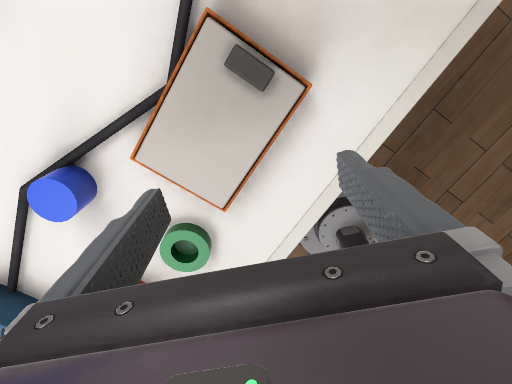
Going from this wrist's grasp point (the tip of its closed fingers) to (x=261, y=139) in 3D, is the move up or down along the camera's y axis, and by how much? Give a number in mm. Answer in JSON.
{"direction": "up", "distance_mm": 42}

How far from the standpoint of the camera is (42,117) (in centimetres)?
27.4

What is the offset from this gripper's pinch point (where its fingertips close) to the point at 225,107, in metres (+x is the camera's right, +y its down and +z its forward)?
(-0.021, -0.066, 0.053)

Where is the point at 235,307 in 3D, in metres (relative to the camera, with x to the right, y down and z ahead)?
(-0.004, 0.025, 0.063)

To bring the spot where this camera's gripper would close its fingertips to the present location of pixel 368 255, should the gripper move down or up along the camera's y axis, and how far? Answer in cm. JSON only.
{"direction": "down", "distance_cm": 1.8}

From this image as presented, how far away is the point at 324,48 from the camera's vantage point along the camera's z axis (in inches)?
9.96

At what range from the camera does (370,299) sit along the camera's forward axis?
58mm

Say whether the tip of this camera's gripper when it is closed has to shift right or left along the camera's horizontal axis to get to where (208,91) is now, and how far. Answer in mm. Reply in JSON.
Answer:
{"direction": "left", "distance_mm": 34}

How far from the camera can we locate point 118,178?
0.979 feet

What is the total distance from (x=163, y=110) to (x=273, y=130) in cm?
9.2

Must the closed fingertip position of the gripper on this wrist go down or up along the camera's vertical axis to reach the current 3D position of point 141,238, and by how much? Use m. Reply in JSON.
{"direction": "down", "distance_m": 0.026}

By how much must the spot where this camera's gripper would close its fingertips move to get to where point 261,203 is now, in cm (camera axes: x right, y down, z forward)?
(0.9, 1.5, 12.6)

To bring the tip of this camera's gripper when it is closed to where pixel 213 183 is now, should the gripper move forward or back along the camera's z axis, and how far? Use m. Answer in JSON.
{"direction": "forward", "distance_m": 0.079}

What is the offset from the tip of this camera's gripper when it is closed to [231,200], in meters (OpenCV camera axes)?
(-0.020, 0.011, 0.093)

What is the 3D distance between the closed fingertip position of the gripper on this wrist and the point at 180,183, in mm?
102

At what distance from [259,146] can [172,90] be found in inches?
3.27

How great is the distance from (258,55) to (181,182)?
0.125 metres

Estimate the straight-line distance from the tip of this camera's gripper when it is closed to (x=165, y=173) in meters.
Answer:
0.108

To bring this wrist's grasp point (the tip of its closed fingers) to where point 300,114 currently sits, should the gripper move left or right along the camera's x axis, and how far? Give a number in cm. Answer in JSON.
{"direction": "right", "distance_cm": 4.5}

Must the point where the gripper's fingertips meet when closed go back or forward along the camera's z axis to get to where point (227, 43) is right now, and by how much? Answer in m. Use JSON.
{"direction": "forward", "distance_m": 0.034}
